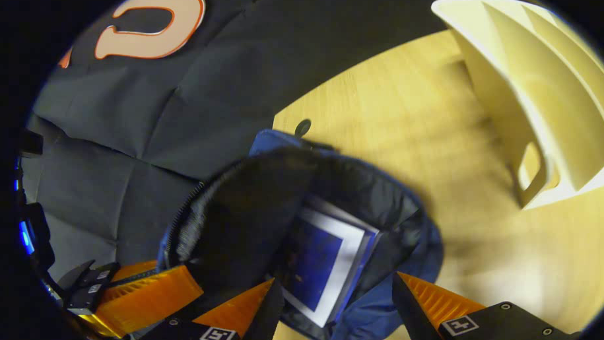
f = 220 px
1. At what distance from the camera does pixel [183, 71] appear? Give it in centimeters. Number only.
40.2
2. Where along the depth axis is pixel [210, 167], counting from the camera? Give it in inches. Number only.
27.3
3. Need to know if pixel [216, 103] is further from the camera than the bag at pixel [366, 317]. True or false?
True.
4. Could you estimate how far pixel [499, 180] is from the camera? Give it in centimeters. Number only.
17.2
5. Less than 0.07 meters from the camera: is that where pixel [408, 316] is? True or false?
False.
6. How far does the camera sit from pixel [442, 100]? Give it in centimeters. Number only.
26.6
